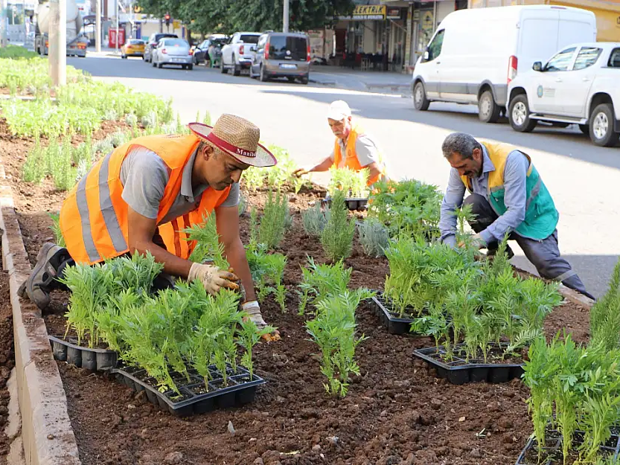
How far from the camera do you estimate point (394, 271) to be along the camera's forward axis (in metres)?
4.36

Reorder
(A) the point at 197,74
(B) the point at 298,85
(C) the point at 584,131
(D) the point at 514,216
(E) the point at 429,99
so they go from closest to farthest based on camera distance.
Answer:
(D) the point at 514,216 → (C) the point at 584,131 → (E) the point at 429,99 → (B) the point at 298,85 → (A) the point at 197,74

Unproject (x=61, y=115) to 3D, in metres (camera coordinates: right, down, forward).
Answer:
(-3.09, -1.45, 10.71)

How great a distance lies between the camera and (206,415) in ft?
11.2

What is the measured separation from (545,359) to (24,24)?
47.9 metres

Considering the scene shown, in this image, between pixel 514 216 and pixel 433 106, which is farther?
pixel 433 106

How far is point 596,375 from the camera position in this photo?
2617 mm

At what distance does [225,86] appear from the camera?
2774 centimetres

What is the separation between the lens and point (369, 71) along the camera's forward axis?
149 ft

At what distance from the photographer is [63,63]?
1704cm

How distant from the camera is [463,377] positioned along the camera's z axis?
3757mm

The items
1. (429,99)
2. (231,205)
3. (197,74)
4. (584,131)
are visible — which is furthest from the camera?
(197,74)

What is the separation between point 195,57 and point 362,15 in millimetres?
9413

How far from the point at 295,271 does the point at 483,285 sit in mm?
1982

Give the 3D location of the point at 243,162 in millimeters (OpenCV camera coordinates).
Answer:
(-291, -308, 3770)

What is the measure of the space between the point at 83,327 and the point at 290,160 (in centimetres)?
520

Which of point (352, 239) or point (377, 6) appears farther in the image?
point (377, 6)

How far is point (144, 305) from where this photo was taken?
10.9 ft

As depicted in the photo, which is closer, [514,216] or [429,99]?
[514,216]

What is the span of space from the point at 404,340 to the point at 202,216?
1.19 meters

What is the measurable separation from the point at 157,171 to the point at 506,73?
629 inches

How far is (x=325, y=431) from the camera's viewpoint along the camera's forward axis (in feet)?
10.6

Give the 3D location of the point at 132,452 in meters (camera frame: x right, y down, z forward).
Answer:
(-0.65, 0.80, 3.13)
